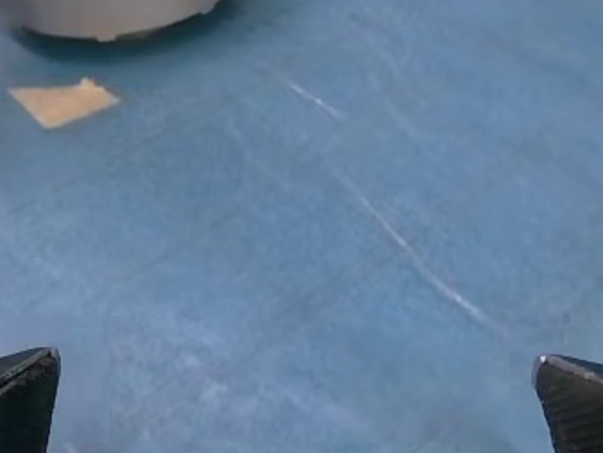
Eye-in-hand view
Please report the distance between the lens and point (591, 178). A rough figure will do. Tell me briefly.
205 mm.
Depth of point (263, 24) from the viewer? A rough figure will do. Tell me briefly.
Around 258 mm.
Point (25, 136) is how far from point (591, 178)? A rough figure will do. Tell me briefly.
Roughly 163 mm in a straight line.
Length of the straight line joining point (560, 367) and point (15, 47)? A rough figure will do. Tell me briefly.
About 217 mm.
